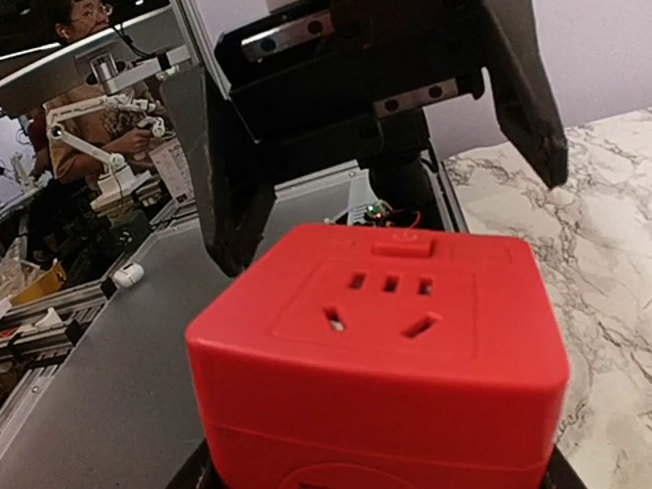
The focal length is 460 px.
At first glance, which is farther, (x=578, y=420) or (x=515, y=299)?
(x=578, y=420)

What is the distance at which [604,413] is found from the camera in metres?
0.230

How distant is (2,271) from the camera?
1.100 meters

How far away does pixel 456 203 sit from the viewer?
1.756ft

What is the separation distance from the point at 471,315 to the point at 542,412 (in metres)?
0.020

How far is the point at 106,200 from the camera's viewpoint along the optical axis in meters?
1.201

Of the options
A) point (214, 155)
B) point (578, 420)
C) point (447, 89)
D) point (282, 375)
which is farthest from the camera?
point (578, 420)

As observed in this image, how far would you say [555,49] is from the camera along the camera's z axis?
635 millimetres

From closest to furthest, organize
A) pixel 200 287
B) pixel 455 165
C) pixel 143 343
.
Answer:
pixel 143 343, pixel 200 287, pixel 455 165

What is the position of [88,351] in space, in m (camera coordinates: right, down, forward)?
(-0.305, 0.138, 0.528)

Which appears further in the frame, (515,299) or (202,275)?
(202,275)

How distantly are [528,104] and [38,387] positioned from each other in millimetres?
602

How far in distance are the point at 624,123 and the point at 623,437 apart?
534 millimetres

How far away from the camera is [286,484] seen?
0.229ft

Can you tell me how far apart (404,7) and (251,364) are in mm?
137

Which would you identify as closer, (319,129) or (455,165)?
(319,129)

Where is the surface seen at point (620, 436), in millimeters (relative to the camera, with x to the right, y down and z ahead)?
(168, 113, 212)

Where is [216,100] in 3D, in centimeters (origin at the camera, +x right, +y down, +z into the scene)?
(-4.0, -5.2, 15.9)

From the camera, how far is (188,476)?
7.1 centimetres

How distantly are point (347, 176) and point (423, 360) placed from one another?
69.5 cm

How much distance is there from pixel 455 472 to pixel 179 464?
12.67 inches

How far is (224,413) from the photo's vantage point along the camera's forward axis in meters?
0.068

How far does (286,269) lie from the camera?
0.283 feet
